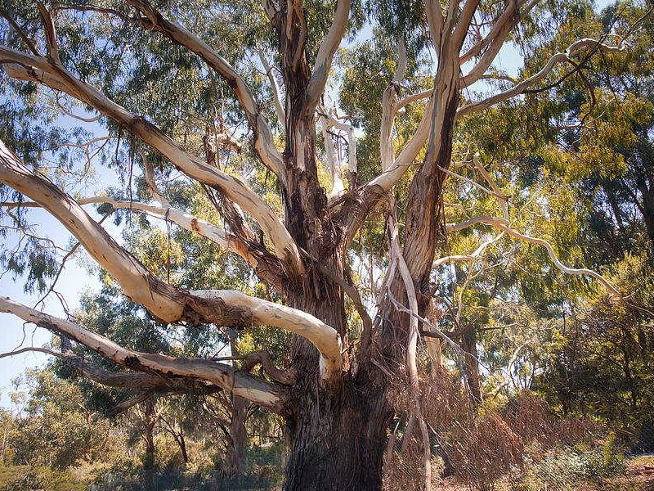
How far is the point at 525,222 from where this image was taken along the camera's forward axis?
780 centimetres

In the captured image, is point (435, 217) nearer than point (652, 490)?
Yes

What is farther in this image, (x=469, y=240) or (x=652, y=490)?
(x=469, y=240)

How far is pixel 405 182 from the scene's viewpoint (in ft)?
21.9

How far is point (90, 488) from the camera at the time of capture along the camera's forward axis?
11406 millimetres

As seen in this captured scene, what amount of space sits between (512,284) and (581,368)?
4.82 metres

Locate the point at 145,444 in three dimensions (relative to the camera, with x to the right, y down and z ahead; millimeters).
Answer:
(-8116, 8879, 20687)

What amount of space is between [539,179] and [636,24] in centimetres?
434

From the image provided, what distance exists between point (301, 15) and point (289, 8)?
22cm

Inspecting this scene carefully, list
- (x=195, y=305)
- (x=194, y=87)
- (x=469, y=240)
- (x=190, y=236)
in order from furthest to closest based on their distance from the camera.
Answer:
(x=190, y=236) → (x=469, y=240) → (x=194, y=87) → (x=195, y=305)

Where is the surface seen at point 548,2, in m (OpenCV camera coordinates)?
(2.87, -3.15, 6.12)

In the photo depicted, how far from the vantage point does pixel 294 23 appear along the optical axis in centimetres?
471

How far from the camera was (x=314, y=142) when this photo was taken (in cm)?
471

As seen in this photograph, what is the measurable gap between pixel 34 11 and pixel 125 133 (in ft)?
5.51

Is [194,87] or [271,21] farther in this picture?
[194,87]

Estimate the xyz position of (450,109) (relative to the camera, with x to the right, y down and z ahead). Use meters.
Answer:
(1.02, -1.12, 3.86)

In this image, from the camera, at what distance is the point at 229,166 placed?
29.3 ft

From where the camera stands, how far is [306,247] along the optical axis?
4.18 metres

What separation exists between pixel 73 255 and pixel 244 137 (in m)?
3.47

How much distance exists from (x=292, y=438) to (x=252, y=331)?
16.2 feet

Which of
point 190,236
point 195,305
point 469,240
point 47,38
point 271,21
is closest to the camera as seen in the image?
point 195,305

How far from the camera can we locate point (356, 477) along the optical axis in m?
3.47

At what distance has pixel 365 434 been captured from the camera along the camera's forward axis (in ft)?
11.9
